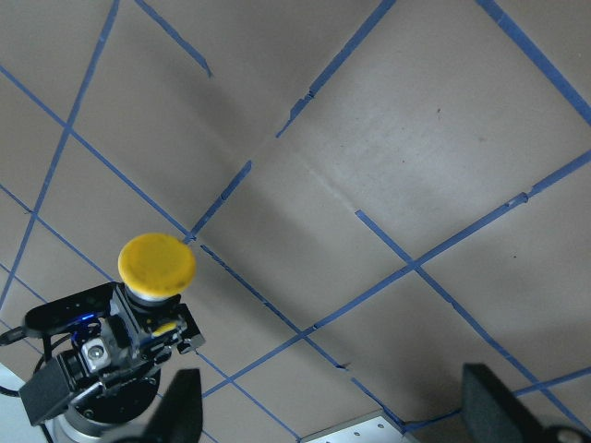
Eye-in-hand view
Does the surface at (399, 307) fall at a range of less than 1000 mm from the camera?
(A) No (B) Yes
Answer: B
Does the surface at (398, 187) fall at a range of less than 270 mm from the camera?
(A) No (B) Yes
Answer: A
Does the surface at (343, 386) fall at a range of less than 1000 mm from the camera?
(A) Yes (B) No
Answer: A
Does the surface at (257, 134) fall at a range of less than 300 mm from the camera?
(A) No (B) Yes
Answer: A
Does the surface at (349, 274) fall at a range of less than 300 mm from the camera?
(A) Yes (B) No
Answer: B
Does the surface at (247, 229) fall at a range of less than 1400 mm from the camera?
(A) Yes (B) No
Answer: A
